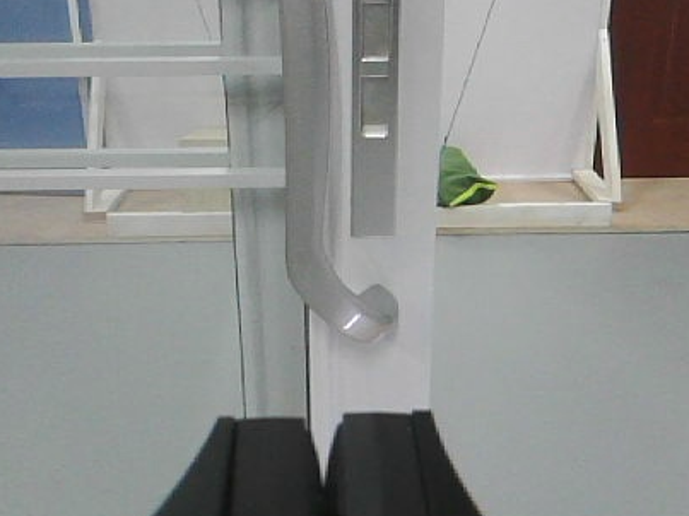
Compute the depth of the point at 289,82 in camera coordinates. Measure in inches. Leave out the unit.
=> 19.0
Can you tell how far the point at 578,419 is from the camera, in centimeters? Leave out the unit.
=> 156.8
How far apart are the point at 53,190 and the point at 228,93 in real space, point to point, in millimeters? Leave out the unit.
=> 127
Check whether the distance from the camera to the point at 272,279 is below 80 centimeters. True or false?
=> true
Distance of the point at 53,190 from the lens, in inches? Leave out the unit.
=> 21.0
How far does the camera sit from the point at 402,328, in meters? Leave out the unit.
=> 0.518
